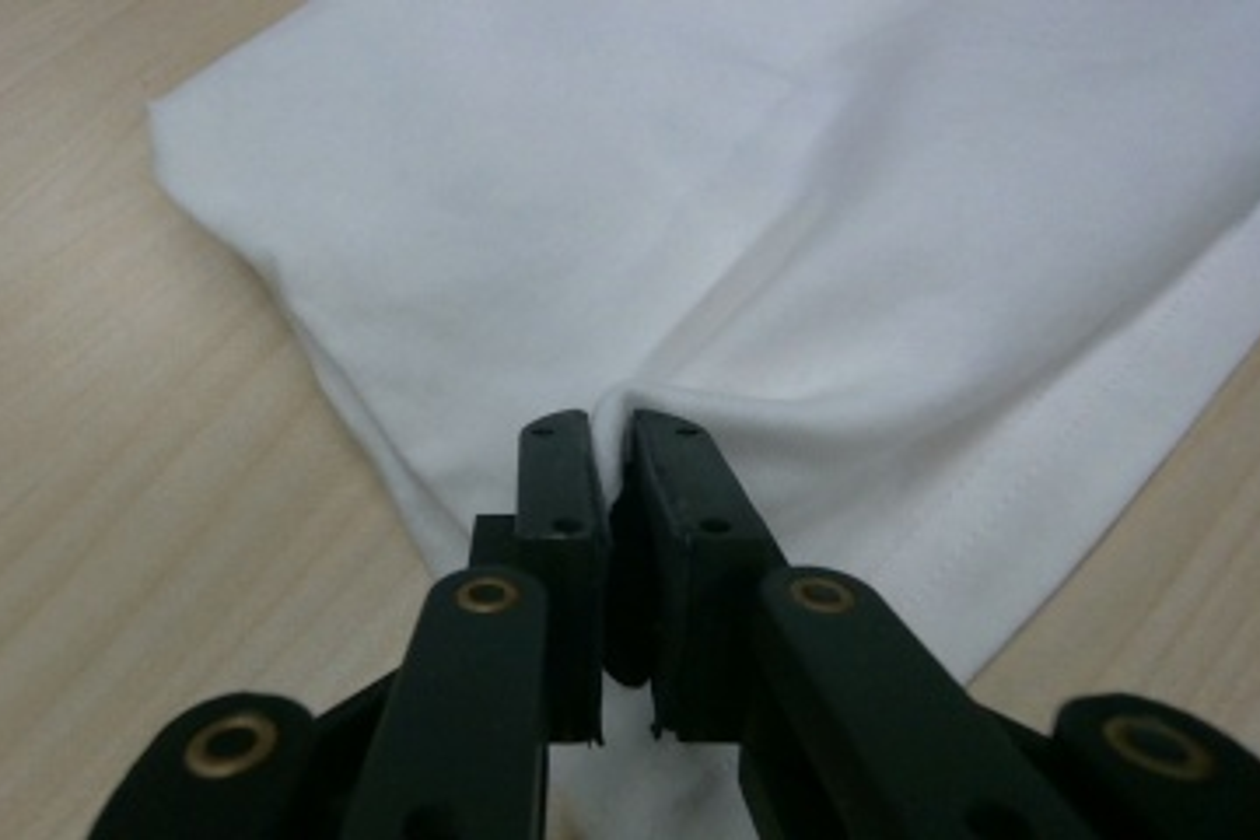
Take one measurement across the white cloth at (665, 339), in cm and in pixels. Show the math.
Physical size ≈ 14.9 cm
Edges: (302, 339), (1254, 339)
Size in pixels = 1254 - 302 = 952 px
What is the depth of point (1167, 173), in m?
0.127
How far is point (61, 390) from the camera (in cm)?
14.7
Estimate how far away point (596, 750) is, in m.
0.089
